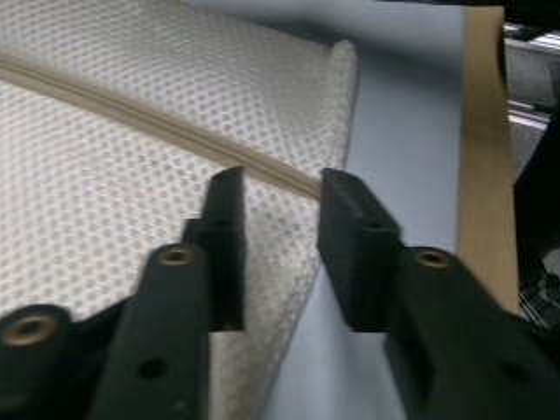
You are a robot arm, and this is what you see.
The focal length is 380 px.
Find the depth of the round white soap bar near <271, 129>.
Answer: Not in this picture
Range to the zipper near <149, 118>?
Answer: Approximately 138 millimetres
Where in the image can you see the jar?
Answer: Not in the image
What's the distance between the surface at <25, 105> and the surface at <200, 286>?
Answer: Approximately 118 millimetres
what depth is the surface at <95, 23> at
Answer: Approximately 165 millimetres
